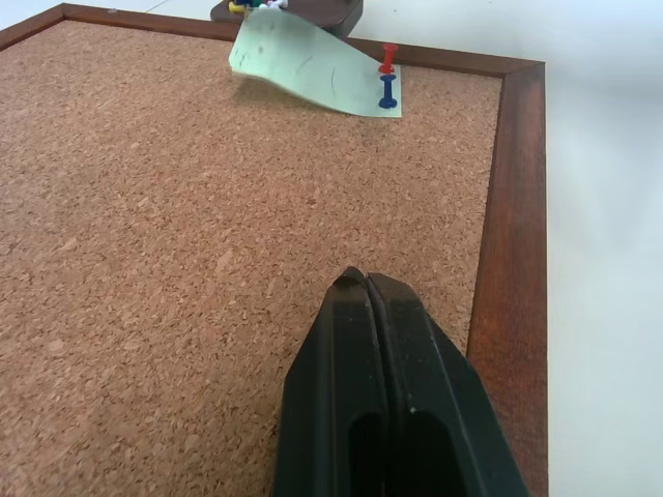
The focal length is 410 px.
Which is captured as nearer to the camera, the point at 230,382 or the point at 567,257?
the point at 230,382

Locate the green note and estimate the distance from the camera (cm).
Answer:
(312, 62), 18.7 cm

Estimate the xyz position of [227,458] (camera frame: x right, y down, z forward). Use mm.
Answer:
(-22, 42, 83)

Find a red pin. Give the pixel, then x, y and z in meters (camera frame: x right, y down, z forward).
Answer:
[388, 57], at (0.026, -0.093, 0.192)

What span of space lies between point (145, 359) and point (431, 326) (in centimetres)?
6.8

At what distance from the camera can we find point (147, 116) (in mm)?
170

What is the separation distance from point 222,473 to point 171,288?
5.1 cm

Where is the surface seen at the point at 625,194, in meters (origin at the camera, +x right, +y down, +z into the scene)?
(0.116, -0.023, 0.160)

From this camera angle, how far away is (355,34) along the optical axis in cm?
25.5

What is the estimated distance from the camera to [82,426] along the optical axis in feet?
0.285

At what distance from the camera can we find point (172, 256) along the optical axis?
0.118 metres

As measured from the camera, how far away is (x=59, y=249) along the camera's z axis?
0.395 feet

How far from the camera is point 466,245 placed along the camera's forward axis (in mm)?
121

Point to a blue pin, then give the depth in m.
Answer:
[388, 98], 0.174 m

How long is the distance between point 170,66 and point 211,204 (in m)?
0.110

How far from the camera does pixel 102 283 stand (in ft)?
0.368

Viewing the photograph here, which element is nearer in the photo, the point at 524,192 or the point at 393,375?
the point at 393,375

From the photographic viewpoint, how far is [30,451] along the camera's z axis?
0.084 meters

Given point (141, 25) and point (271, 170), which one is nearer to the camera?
point (271, 170)

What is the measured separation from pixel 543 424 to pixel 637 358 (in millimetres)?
52
